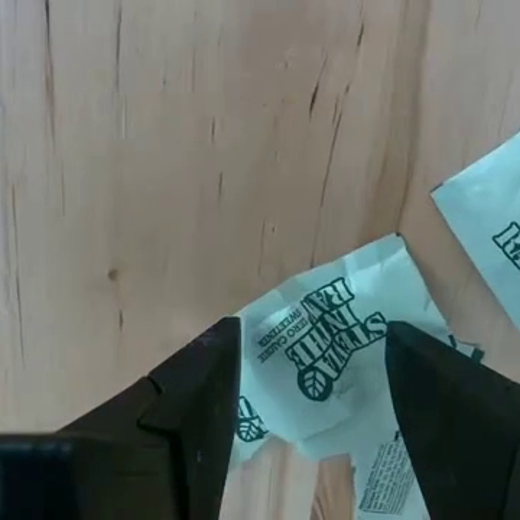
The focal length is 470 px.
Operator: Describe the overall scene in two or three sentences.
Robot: A black two-fingered gripper reaches down over a light wooden surface with visible grain and dark streaks. Pale bluish-white paper packets with dark green printing lie between and below its fingers, and another is partly visible at the right edge.
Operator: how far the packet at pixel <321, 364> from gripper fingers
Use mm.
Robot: About 15mm
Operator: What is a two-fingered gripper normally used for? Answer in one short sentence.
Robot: It is used to grasp and hold objects so they can be moved.
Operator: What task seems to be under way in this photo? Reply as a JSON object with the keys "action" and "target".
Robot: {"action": "picking up", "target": "a small printed paper packet"}
